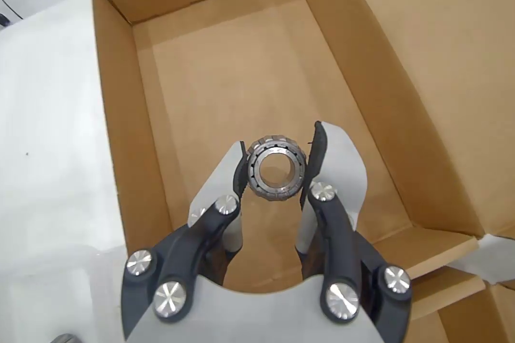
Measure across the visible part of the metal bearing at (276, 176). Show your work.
Physical span ≈ 3.4 cm
Opposite edges: (276, 135), (276, 200)
Span in pixels = 200 − 135 = 65 px
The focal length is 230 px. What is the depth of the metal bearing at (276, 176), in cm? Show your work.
Distance = focal length × physical span ÷ span in pixels = 230 × 3.4 ÷ 65 = 12.0 cm
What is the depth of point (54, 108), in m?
0.249
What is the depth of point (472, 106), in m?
0.141
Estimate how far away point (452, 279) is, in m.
0.131
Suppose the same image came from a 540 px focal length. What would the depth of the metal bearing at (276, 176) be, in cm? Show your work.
Distance = focal length × physical span ÷ span in pixels = 540 × 3.4 ÷ 65 = 28.2 cm
